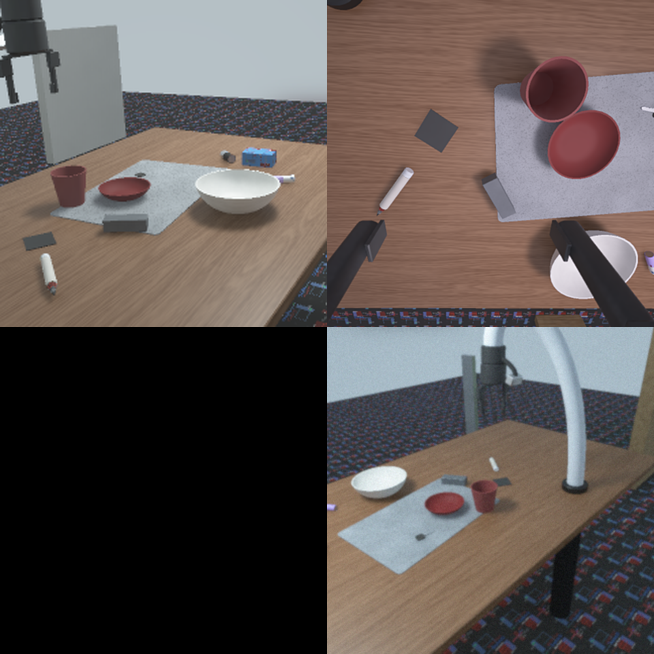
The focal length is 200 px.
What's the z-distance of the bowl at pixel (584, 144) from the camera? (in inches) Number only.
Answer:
15.8
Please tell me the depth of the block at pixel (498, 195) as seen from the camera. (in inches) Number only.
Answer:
15.6
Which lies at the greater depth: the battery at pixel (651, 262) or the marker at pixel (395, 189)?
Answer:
battery
